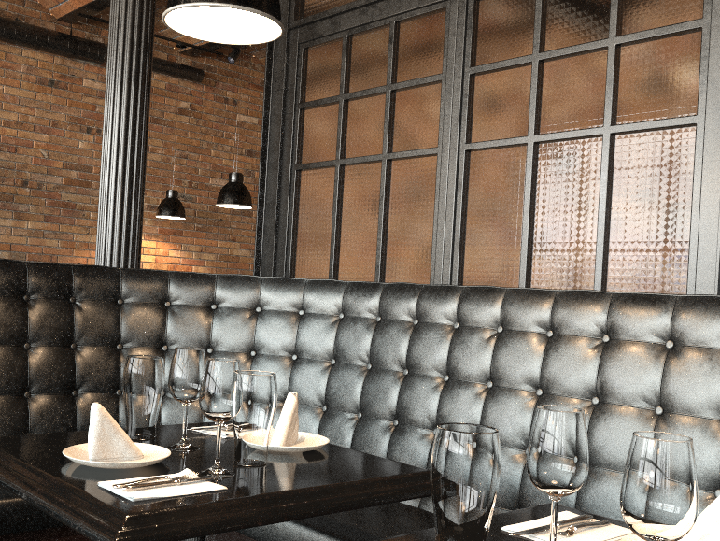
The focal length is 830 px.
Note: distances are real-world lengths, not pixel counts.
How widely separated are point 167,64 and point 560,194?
594 centimetres

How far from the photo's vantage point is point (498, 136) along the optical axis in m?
3.20

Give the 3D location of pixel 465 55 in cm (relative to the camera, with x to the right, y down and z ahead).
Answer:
(42, -85, 333)

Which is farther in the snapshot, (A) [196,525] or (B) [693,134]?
(B) [693,134]

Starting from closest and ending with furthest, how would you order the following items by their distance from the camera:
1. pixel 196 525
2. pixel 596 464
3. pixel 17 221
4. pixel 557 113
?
pixel 196 525, pixel 596 464, pixel 557 113, pixel 17 221

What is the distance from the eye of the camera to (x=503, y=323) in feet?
8.40

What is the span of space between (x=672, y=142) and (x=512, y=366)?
910mm

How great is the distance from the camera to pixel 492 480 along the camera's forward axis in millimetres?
1210

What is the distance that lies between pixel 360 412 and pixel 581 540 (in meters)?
1.55

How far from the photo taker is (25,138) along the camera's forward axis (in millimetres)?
7364

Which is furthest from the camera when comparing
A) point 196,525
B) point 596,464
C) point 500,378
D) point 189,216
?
point 189,216

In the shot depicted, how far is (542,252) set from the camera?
302 centimetres

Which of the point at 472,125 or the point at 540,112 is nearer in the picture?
the point at 540,112

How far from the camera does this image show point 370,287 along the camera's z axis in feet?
9.92

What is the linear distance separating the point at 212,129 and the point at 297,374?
6.03m

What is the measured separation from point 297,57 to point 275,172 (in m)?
0.58

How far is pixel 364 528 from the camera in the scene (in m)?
2.28

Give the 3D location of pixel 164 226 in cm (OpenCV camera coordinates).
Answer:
(-196, -44, 831)

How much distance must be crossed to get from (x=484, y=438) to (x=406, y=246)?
234 cm

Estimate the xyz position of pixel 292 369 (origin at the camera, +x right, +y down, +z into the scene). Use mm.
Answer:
(-255, 375, 3121)

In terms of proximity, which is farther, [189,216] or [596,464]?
[189,216]

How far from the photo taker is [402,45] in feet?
11.9

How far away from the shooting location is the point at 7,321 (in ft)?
9.46
